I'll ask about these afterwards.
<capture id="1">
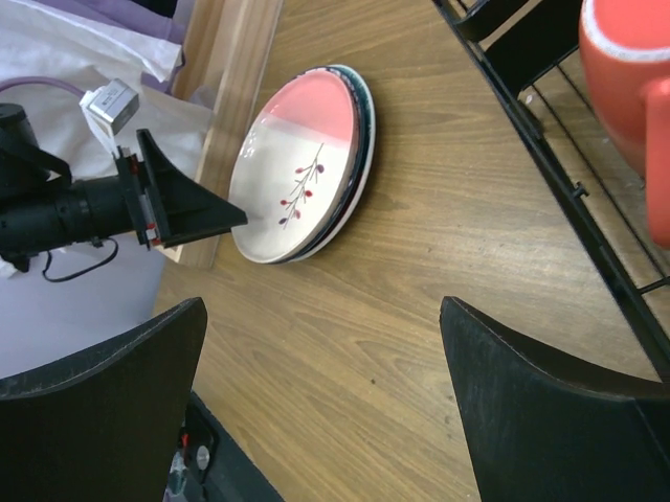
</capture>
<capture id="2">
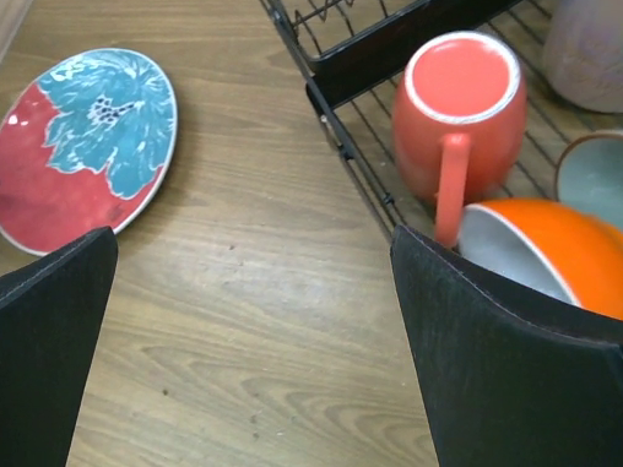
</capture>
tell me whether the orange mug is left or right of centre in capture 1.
right
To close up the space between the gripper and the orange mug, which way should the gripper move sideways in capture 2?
right
